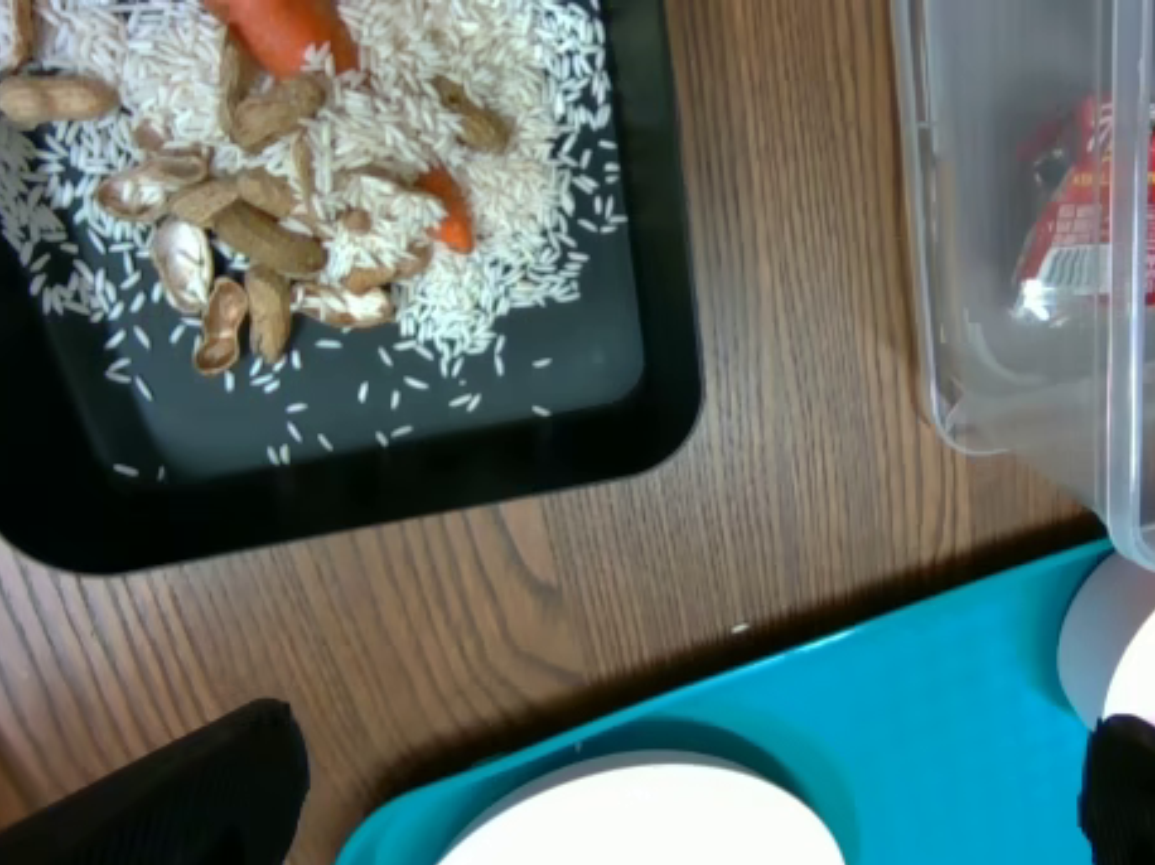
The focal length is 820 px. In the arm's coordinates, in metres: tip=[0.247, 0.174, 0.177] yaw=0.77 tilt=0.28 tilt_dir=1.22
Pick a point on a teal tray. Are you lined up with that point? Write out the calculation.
Teal tray: at (904, 719)
Where the gripper would land: (549, 377)
Gap right in the image ≈ 0.141 m
Gap up in the image ≈ -0.155 m
Image right, in the arm's axes = (cos(yaw), sin(yaw)) = (cos(0.77), sin(0.77)) = (0.718, 0.696)
Image up, in the arm's axes = (-sin(yaw), cos(yaw)) = (-0.696, 0.718)
Move = gap right * image right + gap up * image up = 0.141 * (0.718, 0.696) + (-0.155) * (-0.696, 0.718) = (0.209, -0.013) m
Goal = tip + move = (0.247, 0.174) + (0.209, -0.013) = (0.456, 0.161) m
Distance to move = sqrt(0.209^2 + (-0.013)^2) = 0.209 m
Lined up (within 0.02 m)? 0.209 >= 0.02, so no
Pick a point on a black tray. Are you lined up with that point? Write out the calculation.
Black tray: at (46, 424)
Where the gripper would land: (549, 377)
Gap right in the image ≈ -0.140 m
Gap up in the image ≈ -0.005 m
Image right, in the arm's axes = (cos(yaw), sin(yaw)) = (cos(0.77), sin(0.77)) = (0.718, 0.696)
Image up, in the arm's axes = (-sin(yaw), cos(yaw)) = (-0.696, 0.718)
Move = gap right * image right + gap up * image up = -0.140 * (0.718, 0.696) + (-0.005) * (-0.696, 0.718) = (-0.097, -0.101) m
Goal = tip + move = (0.247, 0.174) + (-0.097, -0.101) = (0.150, 0.073) m
Distance to move = sqrt((-0.097)^2 + (-0.101)^2) = 0.140 m
Lined up (within 0.02 m)? 0.140 >= 0.02, so no
